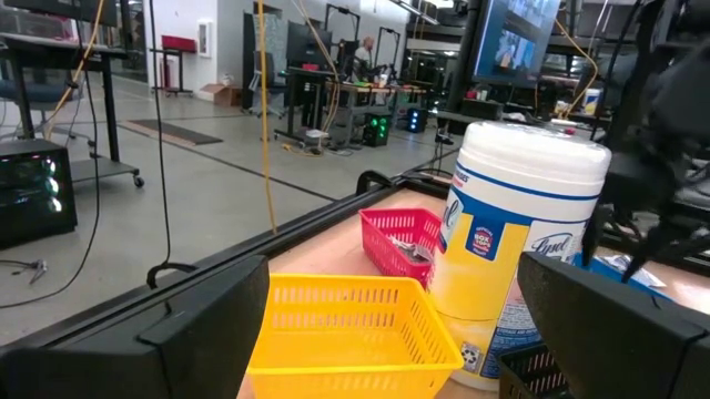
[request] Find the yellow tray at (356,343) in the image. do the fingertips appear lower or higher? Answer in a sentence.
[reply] The fingertips are higher in the image.
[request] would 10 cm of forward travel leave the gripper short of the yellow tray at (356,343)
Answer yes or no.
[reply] yes
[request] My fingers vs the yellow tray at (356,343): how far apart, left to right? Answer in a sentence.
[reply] To be in line with the yellow tray at (356,343), the fingertips should slide 1.2 cm to the left.
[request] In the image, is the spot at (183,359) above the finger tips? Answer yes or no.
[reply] No.
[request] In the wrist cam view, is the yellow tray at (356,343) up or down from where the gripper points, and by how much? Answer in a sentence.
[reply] The TCP, moving up or down in the tool frame to center on the yellow tray at (356,343), needs to go 18.0 cm down.
